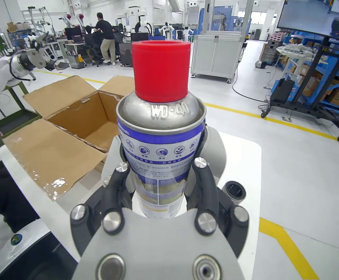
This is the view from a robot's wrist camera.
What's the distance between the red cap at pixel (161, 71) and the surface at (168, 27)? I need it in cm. about 611.6 cm
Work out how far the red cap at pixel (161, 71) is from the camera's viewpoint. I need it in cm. about 6.3 cm
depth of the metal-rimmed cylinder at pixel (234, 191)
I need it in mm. about 309 mm
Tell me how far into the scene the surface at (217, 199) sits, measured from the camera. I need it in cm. about 6.5 cm
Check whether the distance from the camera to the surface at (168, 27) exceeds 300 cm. yes
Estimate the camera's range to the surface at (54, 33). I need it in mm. about 3865 mm
